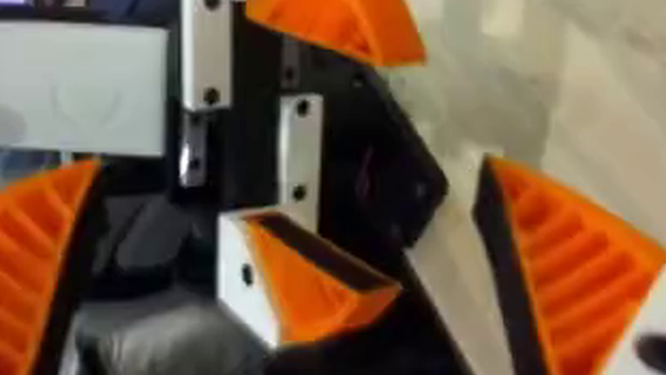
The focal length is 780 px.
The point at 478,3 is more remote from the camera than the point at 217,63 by thirteen centimetres.
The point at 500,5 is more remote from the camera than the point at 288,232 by twelve centimetres.
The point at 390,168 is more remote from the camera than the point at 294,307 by twenty-one centimetres.
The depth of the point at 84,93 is thirty-three centimetres.
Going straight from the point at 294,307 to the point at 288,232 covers three centimetres.
